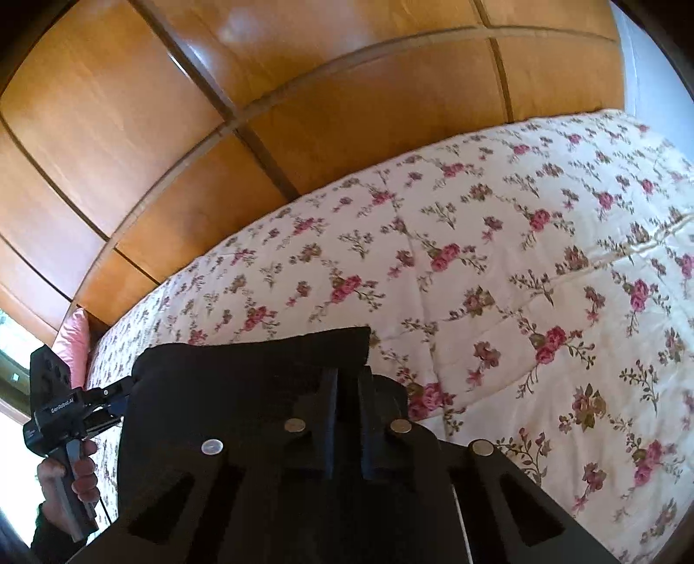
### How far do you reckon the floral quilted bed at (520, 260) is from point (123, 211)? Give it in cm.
about 59.2 cm

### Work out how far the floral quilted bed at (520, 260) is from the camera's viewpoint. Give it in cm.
about 17.4 cm

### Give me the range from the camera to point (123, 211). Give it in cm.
about 34.7 cm

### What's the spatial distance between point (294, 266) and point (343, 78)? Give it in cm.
about 25.7 cm

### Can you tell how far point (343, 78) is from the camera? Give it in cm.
about 25.5 cm

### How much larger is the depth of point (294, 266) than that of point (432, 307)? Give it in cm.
about 8.3 cm

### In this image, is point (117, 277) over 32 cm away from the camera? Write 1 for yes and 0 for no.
1

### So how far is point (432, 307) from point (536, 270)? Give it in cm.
about 8.9 cm

